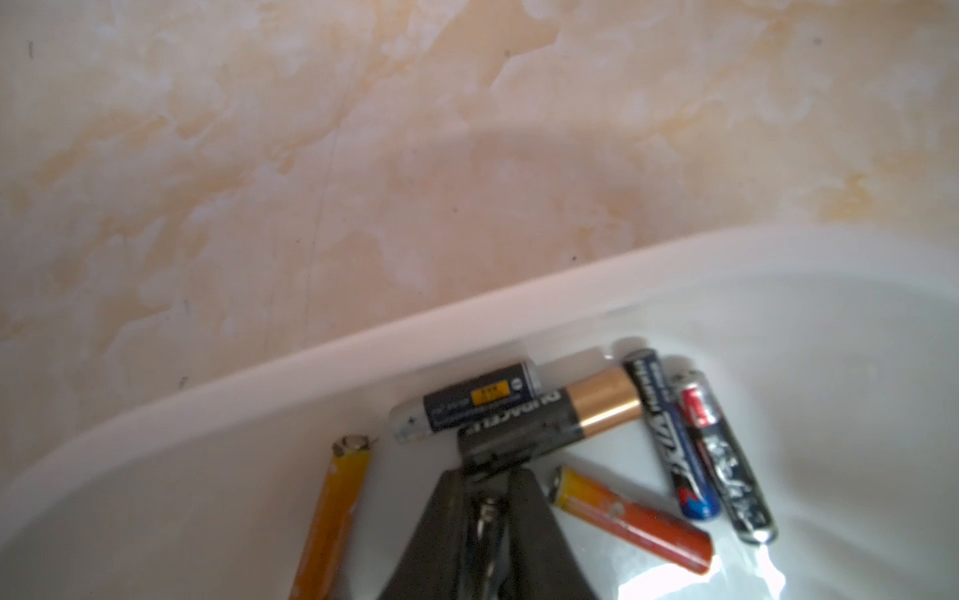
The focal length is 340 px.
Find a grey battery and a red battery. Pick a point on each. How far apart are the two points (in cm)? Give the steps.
Grey battery: pixel (457, 405), depth ≈ 8.9 cm
Red battery: pixel (647, 528), depth ≈ 8.4 cm
Gap in the image plane ≈ 5.5 cm
Depth gap = 8.9 - 8.4 = 0.5 cm
Total distance = sqrt(gap in the image plane^2 + depth gap^2) = sqrt(5.5^2 + 0.5^2) = 5.5 cm
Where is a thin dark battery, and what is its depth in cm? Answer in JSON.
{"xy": [717, 444], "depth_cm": 8.6}
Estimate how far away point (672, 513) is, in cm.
9.0
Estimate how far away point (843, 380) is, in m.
0.095
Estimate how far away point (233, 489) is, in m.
0.098
